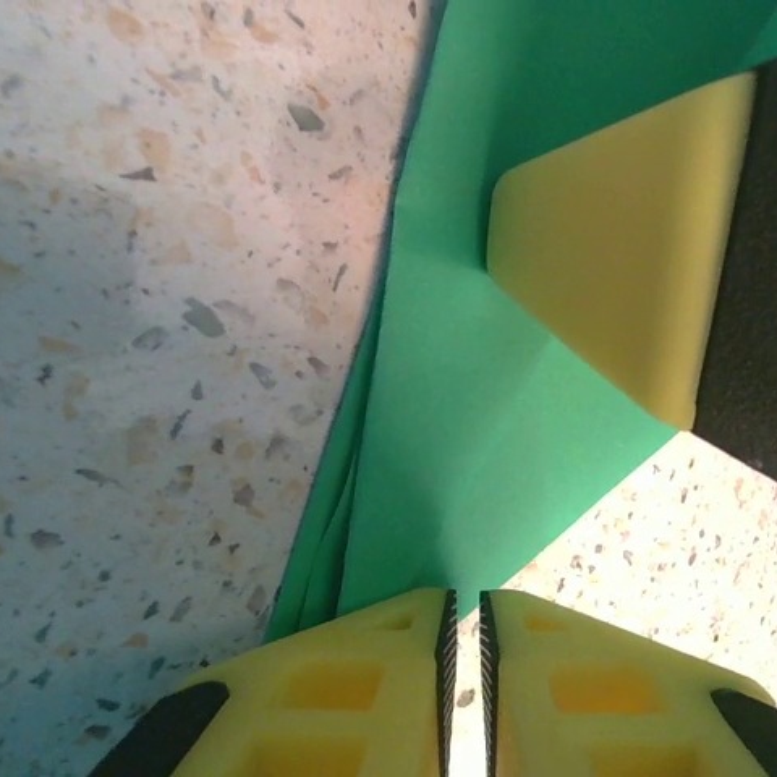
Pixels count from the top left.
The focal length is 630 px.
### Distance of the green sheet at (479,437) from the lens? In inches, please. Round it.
Roughly 4 inches from the viewpoint.

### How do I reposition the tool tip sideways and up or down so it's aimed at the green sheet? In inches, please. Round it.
Needs 0 inches to the right and 1 inch up to point at the green sheet.

